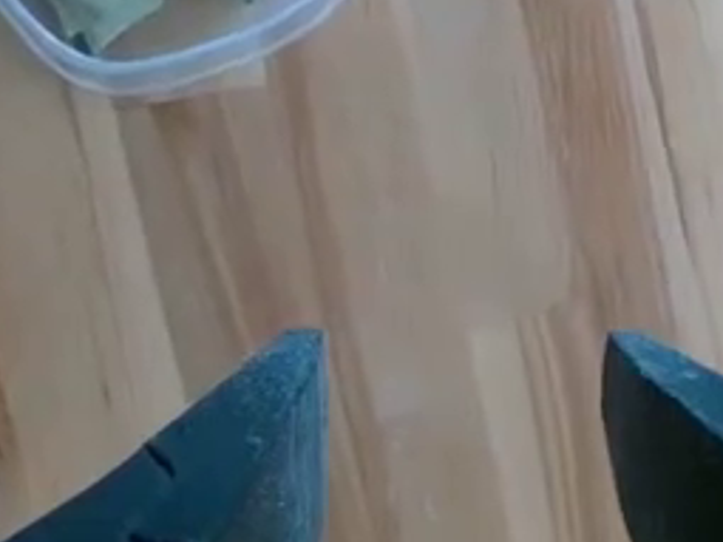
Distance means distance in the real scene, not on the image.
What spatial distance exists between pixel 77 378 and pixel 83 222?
0.138 feet

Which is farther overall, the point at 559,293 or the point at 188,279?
the point at 559,293

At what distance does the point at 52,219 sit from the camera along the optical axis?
248 millimetres

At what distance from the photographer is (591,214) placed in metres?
0.303

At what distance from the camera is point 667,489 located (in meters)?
0.087

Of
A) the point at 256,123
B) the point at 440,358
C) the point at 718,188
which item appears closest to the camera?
the point at 256,123

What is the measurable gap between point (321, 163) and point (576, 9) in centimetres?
10.4

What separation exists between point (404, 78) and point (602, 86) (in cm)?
7.2

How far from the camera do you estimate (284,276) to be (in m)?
0.269

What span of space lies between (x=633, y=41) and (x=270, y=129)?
132mm

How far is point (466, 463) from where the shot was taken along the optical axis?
289mm

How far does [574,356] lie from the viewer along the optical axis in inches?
11.86

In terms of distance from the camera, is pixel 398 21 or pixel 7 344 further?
pixel 398 21

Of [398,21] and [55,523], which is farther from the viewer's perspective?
[398,21]

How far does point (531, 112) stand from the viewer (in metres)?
0.295

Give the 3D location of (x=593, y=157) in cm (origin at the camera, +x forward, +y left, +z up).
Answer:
(30.3, -7.8, 3.8)

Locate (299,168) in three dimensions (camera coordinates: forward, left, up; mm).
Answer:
(270, 18, 30)

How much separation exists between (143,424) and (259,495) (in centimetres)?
19.2

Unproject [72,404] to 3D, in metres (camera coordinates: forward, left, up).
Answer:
(0.250, 0.077, -0.035)

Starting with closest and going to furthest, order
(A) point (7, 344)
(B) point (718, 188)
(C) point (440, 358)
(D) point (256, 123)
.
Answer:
(A) point (7, 344), (D) point (256, 123), (C) point (440, 358), (B) point (718, 188)

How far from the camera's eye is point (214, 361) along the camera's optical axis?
0.263 m

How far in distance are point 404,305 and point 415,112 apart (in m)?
0.059

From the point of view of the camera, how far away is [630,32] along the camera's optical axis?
307mm
